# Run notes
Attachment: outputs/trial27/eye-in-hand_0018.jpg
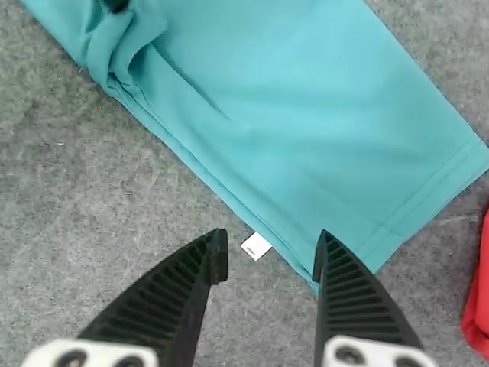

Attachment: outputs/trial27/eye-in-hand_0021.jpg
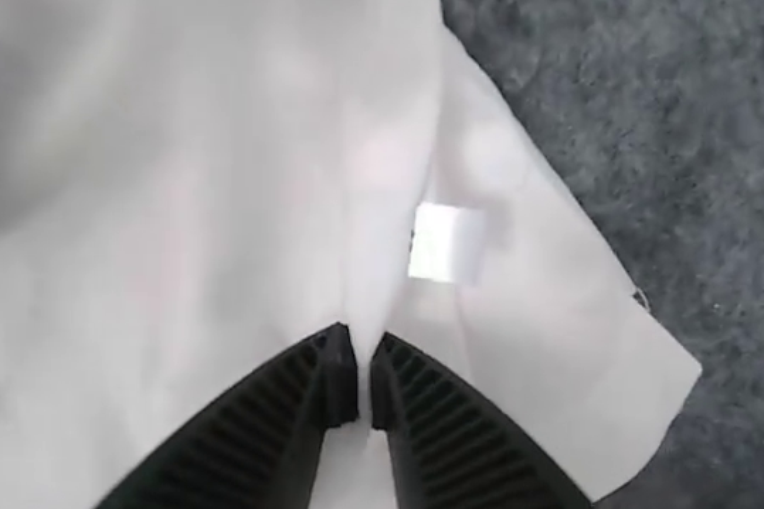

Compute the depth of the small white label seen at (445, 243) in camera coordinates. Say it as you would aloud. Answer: Fourteen centimetres
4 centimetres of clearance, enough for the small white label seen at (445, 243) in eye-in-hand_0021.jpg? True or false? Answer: True
